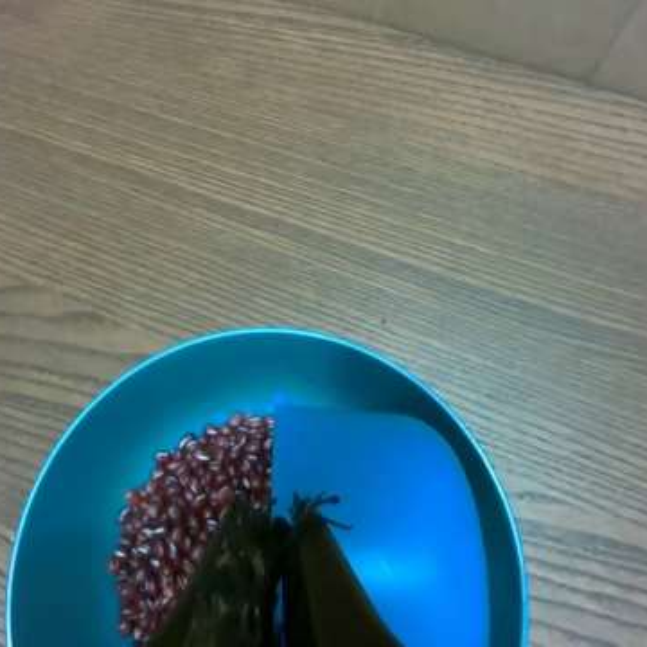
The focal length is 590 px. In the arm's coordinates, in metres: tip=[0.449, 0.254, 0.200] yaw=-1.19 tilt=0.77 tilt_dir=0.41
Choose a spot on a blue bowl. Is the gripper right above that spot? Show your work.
Blue bowl: at (223, 374)
Going straight down, the gripper lands at: (298, 528)
Offset right in the picture ≈ -0.030 m
Offset up in the picture ≈ 0.058 m
Picture right, in the arm's axes = (cos(yaw), sin(yaw)) = (cos(-1.19), sin(-1.19)) = (0.372, -0.928)
Picture up, in the arm's axes = (-sin(yaw), cos(yaw)) = (0.928, 0.372)
Move = offset right × picture right + offset up × picture up = -0.030 × (0.372, -0.928) + 0.058 × (0.928, 0.372) = (0.043, 0.049) m
Target = tip + move = (0.449, 0.254) + (0.043, 0.049) = (0.492, 0.303) m
Length of the move = √(0.043² + 0.049²) = 0.065 m
Lined up (within 0.02 m)? 0.065 ≥ 0.02, so no
